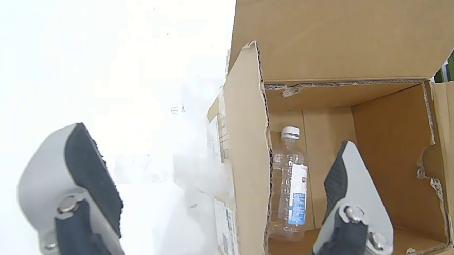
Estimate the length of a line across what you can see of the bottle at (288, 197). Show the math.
Physical span ≈ 18.4 cm
Edges: (286, 240), (292, 126)
Apparent span = √((292 − 286)² + (240 − 126)²) = 114 px
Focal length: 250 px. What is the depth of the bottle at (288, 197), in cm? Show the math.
Distance from the camera = focal length × physical span ÷ apparent span = 250 × 18.4 ÷ 114 = 40.4 cm
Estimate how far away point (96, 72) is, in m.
0.41
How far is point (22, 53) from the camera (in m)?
0.39
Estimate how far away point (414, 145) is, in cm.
36.3
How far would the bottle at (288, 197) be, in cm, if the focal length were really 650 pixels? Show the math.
Distance from the camera = focal length × physical span ÷ apparent span = 650 × 18.4 ÷ 114 = 104.9 cm
